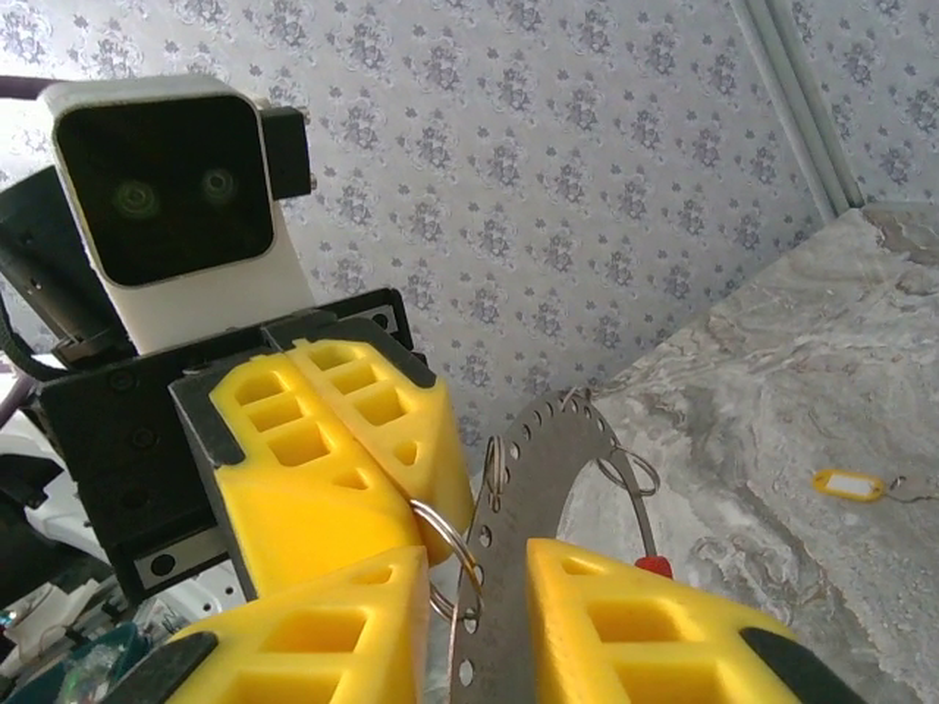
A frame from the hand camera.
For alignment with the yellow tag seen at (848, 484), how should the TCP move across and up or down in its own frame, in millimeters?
The gripper should go 274 mm to the right and 191 mm down.
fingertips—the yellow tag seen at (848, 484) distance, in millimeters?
I estimate 425 mm.
